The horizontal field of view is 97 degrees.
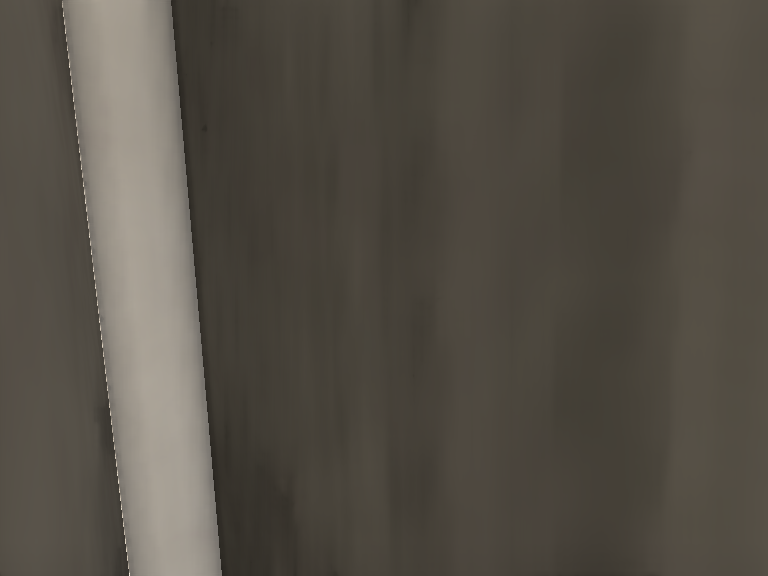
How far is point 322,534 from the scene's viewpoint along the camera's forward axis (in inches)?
9.27

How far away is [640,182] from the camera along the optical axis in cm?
7.8

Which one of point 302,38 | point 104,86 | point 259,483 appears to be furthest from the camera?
point 104,86

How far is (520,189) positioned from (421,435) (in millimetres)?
106

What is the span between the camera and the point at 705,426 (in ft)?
0.239

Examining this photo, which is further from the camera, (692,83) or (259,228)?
(259,228)

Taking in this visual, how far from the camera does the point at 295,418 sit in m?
0.256

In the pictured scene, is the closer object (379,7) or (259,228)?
(379,7)

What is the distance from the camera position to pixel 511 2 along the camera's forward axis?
9.8 centimetres

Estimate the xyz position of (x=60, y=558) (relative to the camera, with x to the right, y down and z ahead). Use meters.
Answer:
(-0.110, 0.092, 0.115)

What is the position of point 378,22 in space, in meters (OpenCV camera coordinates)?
(-0.002, -0.113, 0.144)

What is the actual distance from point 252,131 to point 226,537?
577mm

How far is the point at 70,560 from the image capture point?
130 mm

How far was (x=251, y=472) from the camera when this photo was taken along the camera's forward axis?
36.8cm

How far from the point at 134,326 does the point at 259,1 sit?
445 mm

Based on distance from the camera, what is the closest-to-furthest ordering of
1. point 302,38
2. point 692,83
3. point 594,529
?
1. point 692,83
2. point 594,529
3. point 302,38

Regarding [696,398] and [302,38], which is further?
[302,38]

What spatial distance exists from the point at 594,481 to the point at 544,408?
0.021 metres

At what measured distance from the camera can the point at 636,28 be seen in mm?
76

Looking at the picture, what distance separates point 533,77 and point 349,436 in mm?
186

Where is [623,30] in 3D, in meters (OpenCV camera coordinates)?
(0.055, -0.060, 0.078)

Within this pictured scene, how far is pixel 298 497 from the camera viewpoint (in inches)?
10.44

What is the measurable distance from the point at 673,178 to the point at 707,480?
66mm
